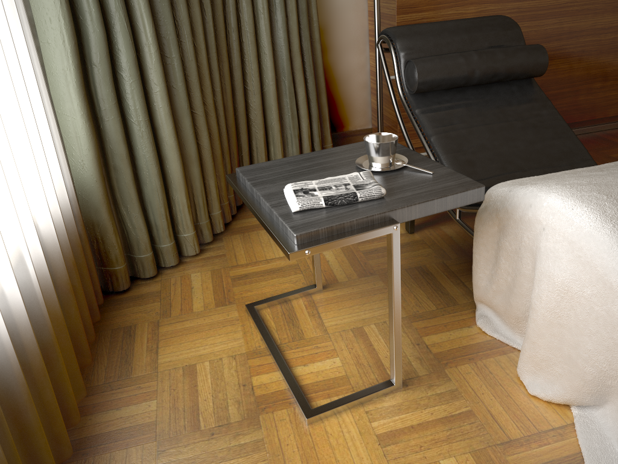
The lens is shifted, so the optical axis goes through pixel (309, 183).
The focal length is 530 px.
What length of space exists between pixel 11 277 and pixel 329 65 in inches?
92.1

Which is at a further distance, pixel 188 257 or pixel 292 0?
pixel 292 0

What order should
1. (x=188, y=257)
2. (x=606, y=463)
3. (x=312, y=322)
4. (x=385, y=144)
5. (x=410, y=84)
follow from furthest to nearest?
(x=188, y=257), (x=410, y=84), (x=312, y=322), (x=385, y=144), (x=606, y=463)

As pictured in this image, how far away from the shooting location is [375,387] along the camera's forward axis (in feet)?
4.62

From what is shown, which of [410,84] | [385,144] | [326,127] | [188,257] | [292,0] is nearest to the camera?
[385,144]

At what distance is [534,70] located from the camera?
209 centimetres

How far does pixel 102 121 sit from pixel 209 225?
64cm

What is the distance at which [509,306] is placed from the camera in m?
1.52

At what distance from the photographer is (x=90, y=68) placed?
1728 mm

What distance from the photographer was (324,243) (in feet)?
3.87

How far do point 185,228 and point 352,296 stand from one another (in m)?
0.72

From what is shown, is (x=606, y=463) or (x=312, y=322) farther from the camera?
(x=312, y=322)

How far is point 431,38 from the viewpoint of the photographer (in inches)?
84.2

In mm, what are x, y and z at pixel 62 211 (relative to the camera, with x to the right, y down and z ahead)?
(-735, 83, 1590)

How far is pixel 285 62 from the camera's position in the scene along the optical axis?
2613mm

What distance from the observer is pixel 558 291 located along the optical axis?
1.25 metres

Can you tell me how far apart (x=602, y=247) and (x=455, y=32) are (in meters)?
1.27

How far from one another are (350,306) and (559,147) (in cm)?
96

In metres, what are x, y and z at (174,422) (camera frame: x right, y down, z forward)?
(-0.35, 0.62, 1.38)

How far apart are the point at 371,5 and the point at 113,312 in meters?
2.09

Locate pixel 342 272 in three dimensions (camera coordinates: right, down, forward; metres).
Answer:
(0.12, 0.33, 1.98)

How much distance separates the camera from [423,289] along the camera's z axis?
6.03 feet
